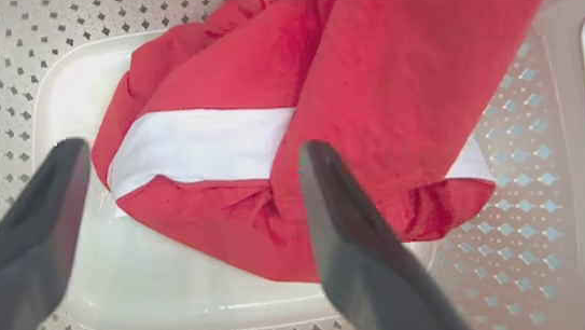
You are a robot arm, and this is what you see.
Would you say point x=526, y=157 lies more than 0.2 m from where the camera is?
yes
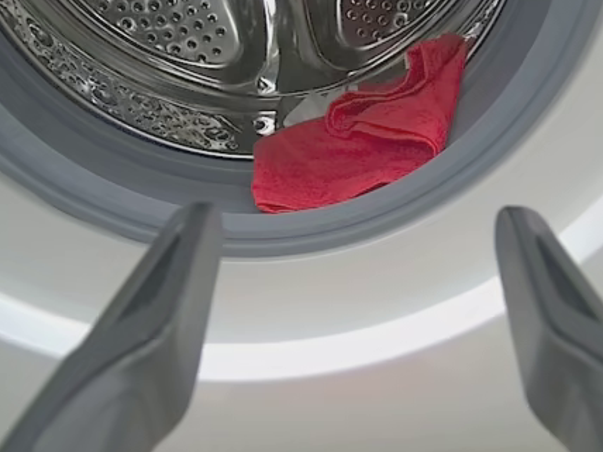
Would you say point x=209, y=93 lies more than 0.7 m from where the camera is?
no
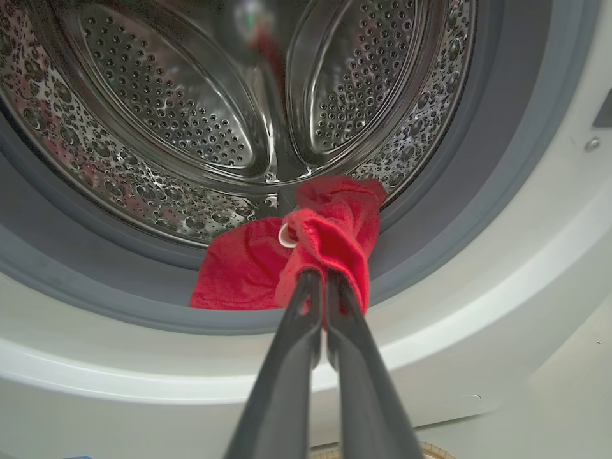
Would you say point x=575, y=153 lies more than 0.3 m from where the camera is?
no
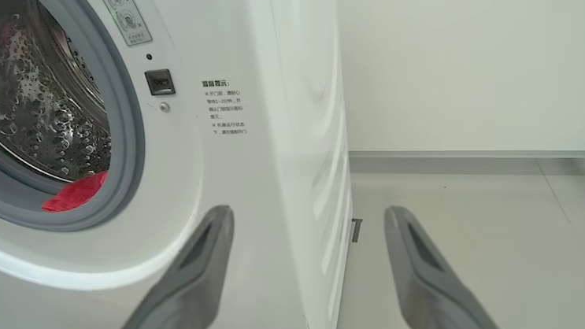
Would you say point x=527, y=116 lies more than 0.4 m from where the camera is?
yes
